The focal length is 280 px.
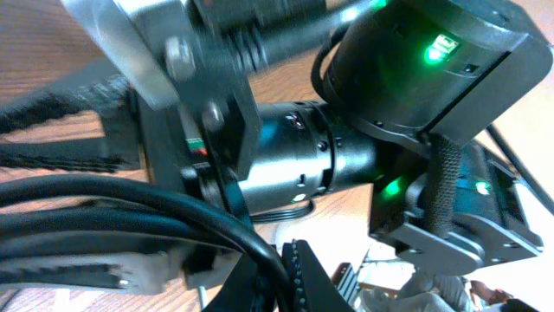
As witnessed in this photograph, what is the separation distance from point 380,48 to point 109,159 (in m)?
0.131

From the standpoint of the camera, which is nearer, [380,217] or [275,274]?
[275,274]

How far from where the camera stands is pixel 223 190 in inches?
4.09

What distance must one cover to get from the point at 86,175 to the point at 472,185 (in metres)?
0.170

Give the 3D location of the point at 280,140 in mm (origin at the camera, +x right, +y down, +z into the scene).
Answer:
(0, -7, 127)

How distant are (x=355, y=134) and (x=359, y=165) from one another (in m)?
0.016

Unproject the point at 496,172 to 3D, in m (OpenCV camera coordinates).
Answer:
(0.136, 0.010, 0.174)

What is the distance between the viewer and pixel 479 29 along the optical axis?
87 millimetres

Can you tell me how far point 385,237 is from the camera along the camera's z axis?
15.2 cm

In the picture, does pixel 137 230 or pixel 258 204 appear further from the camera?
pixel 258 204

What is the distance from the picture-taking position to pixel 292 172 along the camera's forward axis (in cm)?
13.0

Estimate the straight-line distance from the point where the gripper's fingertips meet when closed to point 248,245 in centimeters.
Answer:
2.6

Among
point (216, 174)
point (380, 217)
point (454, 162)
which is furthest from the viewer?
point (380, 217)

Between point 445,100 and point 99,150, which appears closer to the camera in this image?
point 445,100

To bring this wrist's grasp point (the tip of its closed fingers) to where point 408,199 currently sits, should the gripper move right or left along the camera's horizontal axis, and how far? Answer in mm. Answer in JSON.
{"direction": "right", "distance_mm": 66}

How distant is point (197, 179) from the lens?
104mm

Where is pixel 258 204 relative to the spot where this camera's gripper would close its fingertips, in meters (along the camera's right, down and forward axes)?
(-0.009, -0.012, 0.035)

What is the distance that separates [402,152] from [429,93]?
0.177 feet

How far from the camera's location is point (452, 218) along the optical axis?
138mm

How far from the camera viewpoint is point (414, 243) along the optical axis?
0.144m

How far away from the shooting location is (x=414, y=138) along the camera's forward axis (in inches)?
5.03

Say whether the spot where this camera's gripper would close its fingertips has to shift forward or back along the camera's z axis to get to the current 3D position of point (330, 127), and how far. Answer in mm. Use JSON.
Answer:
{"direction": "forward", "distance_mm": 44}

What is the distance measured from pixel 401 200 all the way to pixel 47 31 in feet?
1.262

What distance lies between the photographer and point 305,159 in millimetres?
132

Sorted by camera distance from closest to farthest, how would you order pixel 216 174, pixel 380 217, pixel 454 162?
pixel 216 174, pixel 454 162, pixel 380 217

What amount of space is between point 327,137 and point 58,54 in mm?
330

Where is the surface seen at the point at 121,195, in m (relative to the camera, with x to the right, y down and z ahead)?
(-0.041, 0.010, 0.073)
